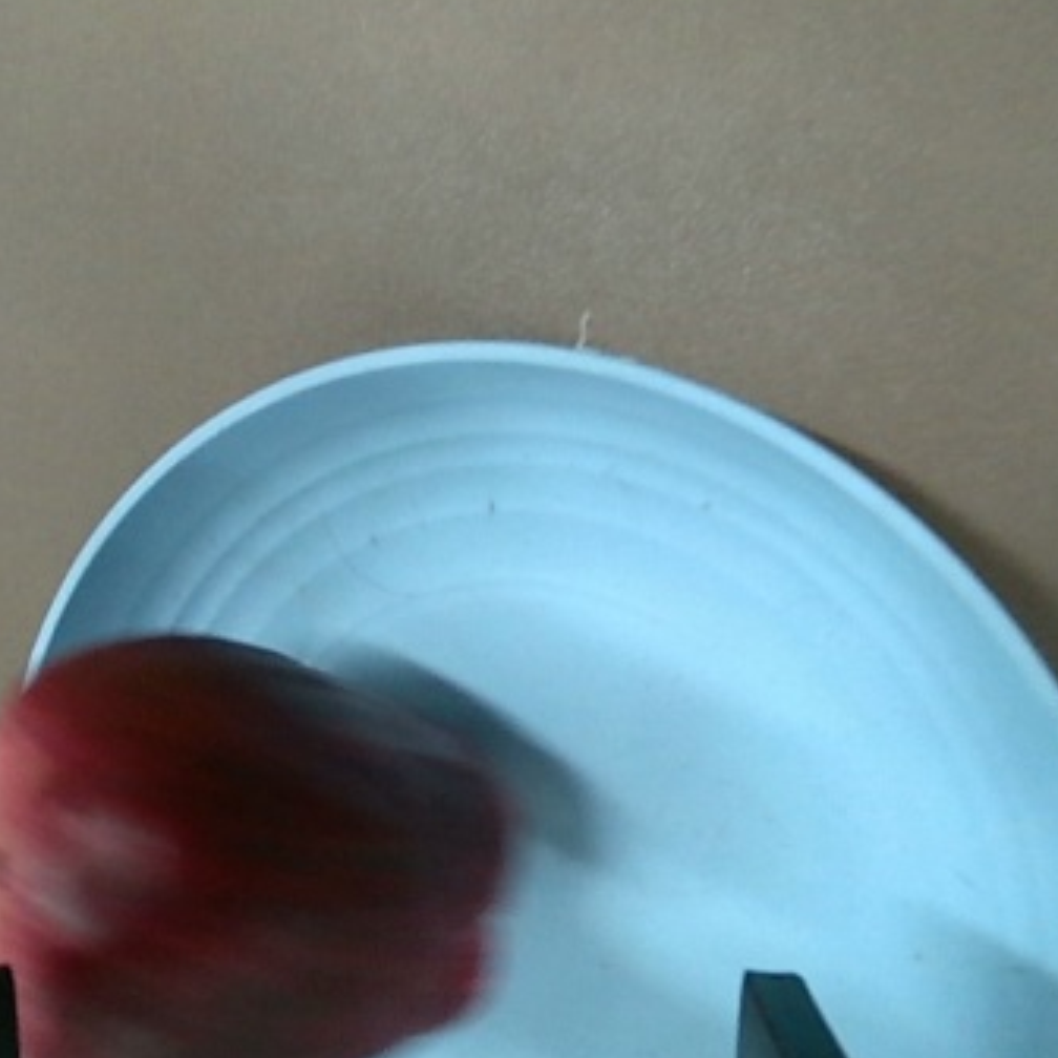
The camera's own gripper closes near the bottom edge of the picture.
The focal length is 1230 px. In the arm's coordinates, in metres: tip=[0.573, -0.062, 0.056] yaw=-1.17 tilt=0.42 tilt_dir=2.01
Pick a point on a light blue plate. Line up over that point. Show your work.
Light blue plate: pixel (791, 754)
Going straight down, the gripper lands at: (414, 1006)
Gap right in the picture ≈ 0.046 m
Gap up in the picture ≈ 0.032 m
Picture right, in the arm's axes = (cos(yaw), sin(yaw)) = (cos(-1.17), sin(-1.17)) = (0.390, -0.921)
Picture up, in the arm's axes = (-sin(yaw), cos(yaw)) = (0.921, 0.390)
Move = gap right * picture right + gap up * picture up = 0.046 * (0.390, -0.921) + 0.032 * (0.921, 0.390) = (0.047, -0.030) m
New position = tip + move = (0.573, -0.062) + (0.047, -0.030) = (0.620, -0.092) m
Length of the move = sqrt(0.047^2 + (-0.030)^2) = 0.056 m
Lined up already (within 0.02 m)? 0.056 >= 0.02, so no
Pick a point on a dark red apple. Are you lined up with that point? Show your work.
Dark red apple: pixel (244, 864)
Going straight down, the gripper lands at: (414, 1006)
Gap right in the picture ≈ -0.012 m
Gap up in the picture ≈ 0.027 m
Picture right, in the arm's axes = (cos(yaw), sin(yaw)) = (cos(-1.17), sin(-1.17)) = (0.390, -0.921)
Picture up, in the arm's axes = (-sin(yaw), cos(yaw)) = (0.921, 0.390)
Move = gap right * picture right + gap up * picture up = -0.012 * (0.390, -0.921) + 0.027 * (0.921, 0.390) = (0.020, 0.022) m
New position = tip + move = (0.573, -0.062) + (0.020, 0.022) = (0.593, -0.040) m
Length of the move = sqrt(0.020^2 + 0.022^2) = 0.030 m
Lined up (within 0.02 m)? 0.030 >= 0.02, so no
